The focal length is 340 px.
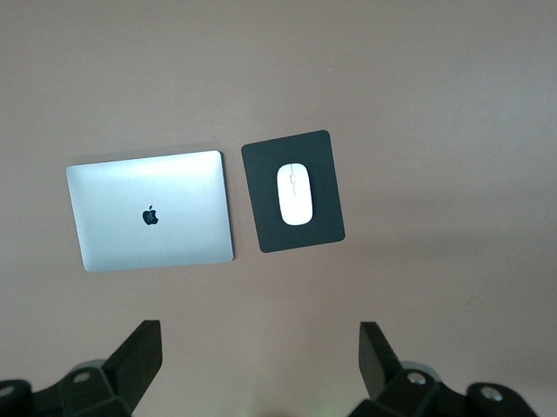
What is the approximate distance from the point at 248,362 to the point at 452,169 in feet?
1.789

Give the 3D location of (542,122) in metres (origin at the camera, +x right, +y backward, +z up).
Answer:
(0.462, -0.591, 0.158)

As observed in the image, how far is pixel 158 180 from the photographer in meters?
0.634

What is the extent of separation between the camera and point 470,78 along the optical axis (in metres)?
0.587

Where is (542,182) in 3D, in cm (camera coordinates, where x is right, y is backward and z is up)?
(47.4, -60.6, 5.5)

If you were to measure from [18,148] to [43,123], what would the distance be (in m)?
0.072

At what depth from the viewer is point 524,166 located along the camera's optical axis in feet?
1.980

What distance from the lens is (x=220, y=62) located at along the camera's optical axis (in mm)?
604

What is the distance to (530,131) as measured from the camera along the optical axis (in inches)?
23.40

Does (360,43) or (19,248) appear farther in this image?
(19,248)

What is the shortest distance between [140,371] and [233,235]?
1.713 ft

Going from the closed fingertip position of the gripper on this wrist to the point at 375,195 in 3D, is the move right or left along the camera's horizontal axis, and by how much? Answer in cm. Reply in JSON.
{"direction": "right", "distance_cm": 18.5}

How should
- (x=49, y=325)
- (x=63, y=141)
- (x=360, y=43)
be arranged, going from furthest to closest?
(x=49, y=325) > (x=63, y=141) > (x=360, y=43)

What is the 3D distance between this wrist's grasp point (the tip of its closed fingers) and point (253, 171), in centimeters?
48.7

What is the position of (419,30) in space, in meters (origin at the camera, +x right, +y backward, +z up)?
(0.240, -0.579, 0.315)

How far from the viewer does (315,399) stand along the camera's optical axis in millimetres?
691

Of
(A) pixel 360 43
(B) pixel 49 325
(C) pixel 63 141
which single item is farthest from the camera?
(B) pixel 49 325

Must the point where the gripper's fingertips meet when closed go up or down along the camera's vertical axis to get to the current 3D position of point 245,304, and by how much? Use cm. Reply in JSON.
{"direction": "down", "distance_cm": 12.1}

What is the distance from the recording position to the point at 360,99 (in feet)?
1.972

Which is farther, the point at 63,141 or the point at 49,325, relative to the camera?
the point at 49,325

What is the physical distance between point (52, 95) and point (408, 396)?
75.9 centimetres

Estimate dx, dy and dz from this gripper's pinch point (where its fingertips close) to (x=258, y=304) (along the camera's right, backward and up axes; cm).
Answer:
(-3.6, -50.3, -12.1)

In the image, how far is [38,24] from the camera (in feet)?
2.007

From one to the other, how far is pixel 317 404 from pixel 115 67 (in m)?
0.770

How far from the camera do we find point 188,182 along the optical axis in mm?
630

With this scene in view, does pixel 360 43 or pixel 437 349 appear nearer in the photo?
pixel 360 43

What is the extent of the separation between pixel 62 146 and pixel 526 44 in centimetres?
86.0
